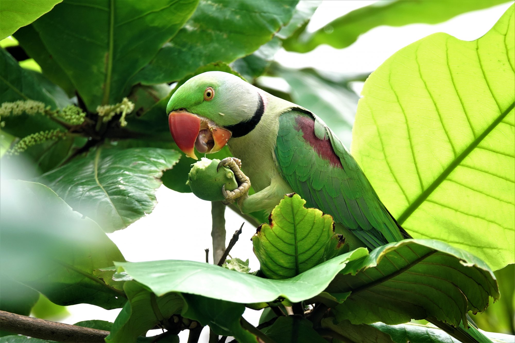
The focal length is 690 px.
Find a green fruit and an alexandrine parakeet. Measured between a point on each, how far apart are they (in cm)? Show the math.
Green fruit: at (210, 180), depth ≈ 48.4 cm
Alexandrine parakeet: at (279, 153), depth ≈ 56.4 cm
Difference in the image plane ≈ 5.5 cm
Depth difference = 56.4 - 48.4 = 8.0 cm
Total distance = √(difference in the image plane² + depth difference²) = √(5.5² + 8.0²) = 9.7 cm
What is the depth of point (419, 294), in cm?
46.7
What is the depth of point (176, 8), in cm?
59.9
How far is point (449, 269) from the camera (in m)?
0.444
